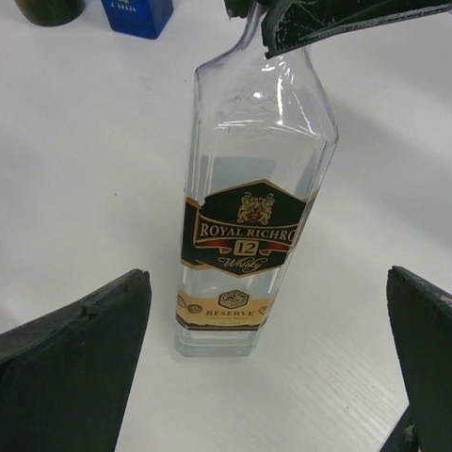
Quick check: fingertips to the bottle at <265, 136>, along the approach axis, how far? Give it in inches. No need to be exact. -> 2 inches.
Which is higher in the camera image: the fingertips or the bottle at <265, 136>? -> The bottle at <265, 136>.
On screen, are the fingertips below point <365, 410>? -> No.
